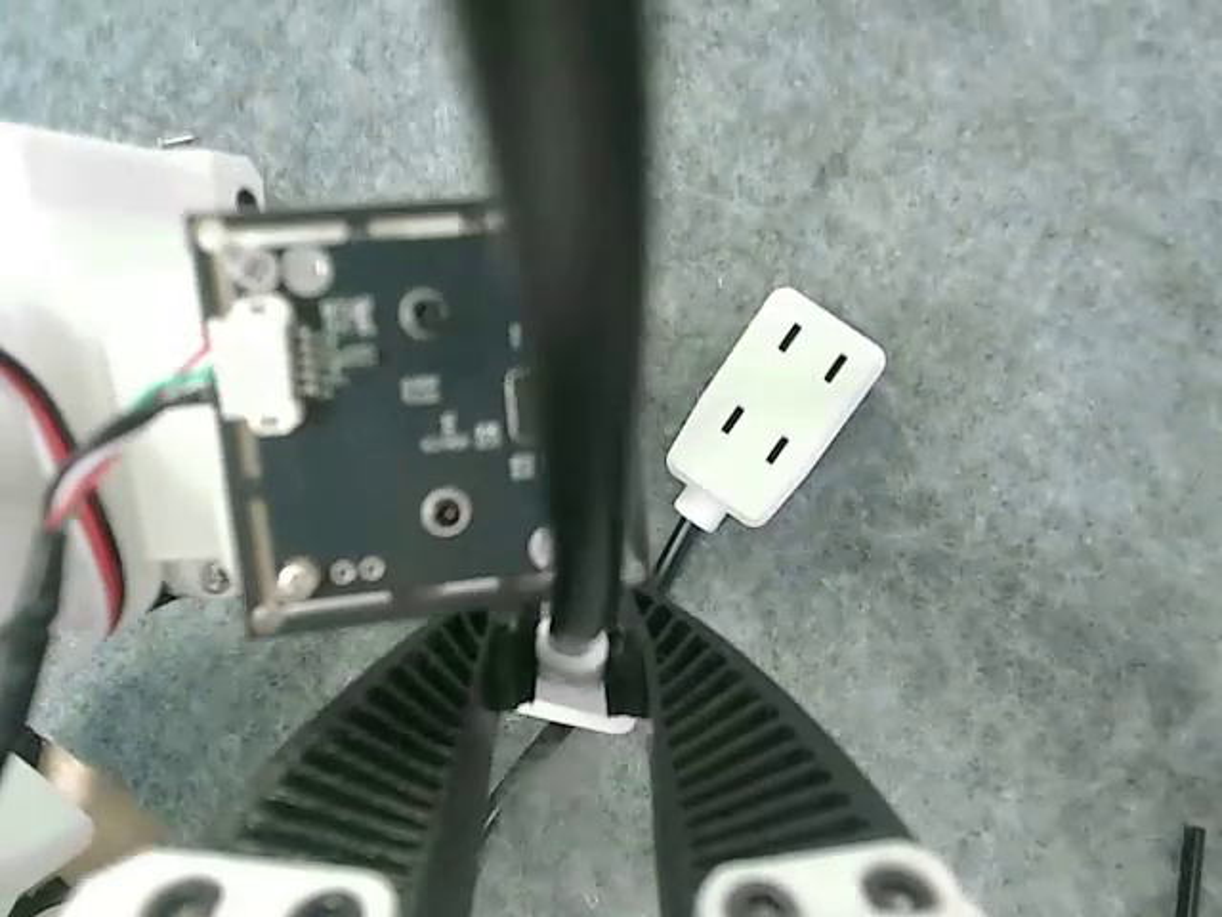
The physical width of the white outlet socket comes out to 3.0 centimeters.
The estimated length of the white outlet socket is 5.6 centimeters.
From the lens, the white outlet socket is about 19.3 centimeters away.
